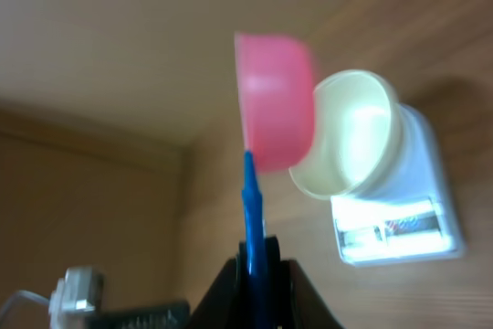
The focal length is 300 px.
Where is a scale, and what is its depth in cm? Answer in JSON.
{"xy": [396, 222], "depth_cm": 36.8}
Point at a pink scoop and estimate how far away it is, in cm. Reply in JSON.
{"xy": [272, 56], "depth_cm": 13.1}
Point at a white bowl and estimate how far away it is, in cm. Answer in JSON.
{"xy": [345, 163], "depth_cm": 43.5}
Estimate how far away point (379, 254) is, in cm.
38.1
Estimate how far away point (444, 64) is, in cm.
38.7
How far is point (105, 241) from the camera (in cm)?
86.4
